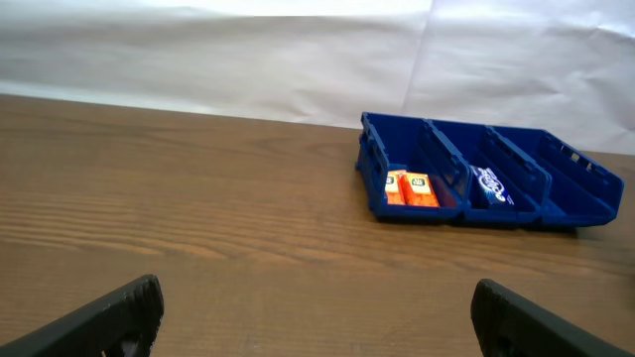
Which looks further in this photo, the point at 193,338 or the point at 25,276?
the point at 25,276

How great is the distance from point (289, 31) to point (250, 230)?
13.72 inches

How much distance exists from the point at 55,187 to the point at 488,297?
458 mm

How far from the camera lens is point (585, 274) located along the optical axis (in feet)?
1.16

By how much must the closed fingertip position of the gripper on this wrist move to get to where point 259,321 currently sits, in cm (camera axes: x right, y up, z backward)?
(-4.3, -8.2, -16.9)

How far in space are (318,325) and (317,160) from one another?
0.28 m

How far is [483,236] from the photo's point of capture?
39.0cm

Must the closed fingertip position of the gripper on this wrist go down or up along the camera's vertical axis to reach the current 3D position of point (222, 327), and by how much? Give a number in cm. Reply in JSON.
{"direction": "down", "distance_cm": 8.4}

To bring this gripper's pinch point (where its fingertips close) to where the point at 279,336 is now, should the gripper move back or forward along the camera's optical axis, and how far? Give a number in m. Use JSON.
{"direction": "forward", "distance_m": 0.160}

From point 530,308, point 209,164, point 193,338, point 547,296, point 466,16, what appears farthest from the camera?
point 466,16

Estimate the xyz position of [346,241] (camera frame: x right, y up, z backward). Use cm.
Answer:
(4.0, -6.9, -35.8)

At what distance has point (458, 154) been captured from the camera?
386mm

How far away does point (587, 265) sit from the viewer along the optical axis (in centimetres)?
36.8

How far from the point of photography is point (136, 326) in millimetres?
88

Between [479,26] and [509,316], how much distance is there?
583mm

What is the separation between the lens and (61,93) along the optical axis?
0.58m

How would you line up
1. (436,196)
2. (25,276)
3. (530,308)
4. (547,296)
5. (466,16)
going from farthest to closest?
(466,16) → (436,196) → (547,296) → (25,276) → (530,308)

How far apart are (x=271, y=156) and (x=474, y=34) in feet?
1.30

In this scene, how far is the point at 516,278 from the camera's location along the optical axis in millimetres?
338

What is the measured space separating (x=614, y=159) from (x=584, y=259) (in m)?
0.42

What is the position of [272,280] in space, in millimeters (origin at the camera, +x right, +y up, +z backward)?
(-36, -95, -303)

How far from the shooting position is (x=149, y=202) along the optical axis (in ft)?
1.23

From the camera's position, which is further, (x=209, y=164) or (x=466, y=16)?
(x=466, y=16)

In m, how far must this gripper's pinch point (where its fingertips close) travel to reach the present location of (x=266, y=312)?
0.20

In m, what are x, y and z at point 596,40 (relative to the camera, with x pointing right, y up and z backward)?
(0.490, 0.238, -0.546)

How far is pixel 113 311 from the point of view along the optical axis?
0.257 ft

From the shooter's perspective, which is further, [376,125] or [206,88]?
[206,88]
